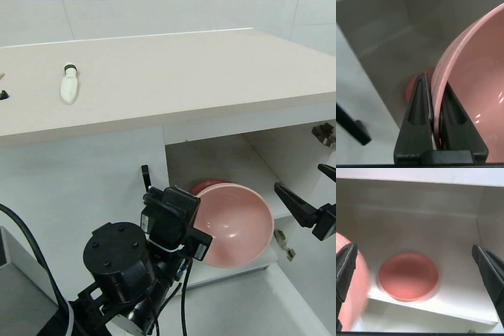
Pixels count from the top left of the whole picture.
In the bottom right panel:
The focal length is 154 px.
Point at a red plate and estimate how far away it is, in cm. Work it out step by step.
Position in the image: (408, 276)
Edge pixels: (389, 295), (427, 257)
Apparent span = sqrt((427 - 389)^2 + (295 - 257)^2) = 54 px
Actual span: about 16.0 cm
Distance from the camera = focal length * actual span / apparent span = 154 * 16.0 / 54 = 45.6 cm
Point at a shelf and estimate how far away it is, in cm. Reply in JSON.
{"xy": [456, 294], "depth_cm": 43.1}
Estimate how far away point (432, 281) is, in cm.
43.3
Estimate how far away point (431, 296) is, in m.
0.419
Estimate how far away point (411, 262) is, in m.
0.481
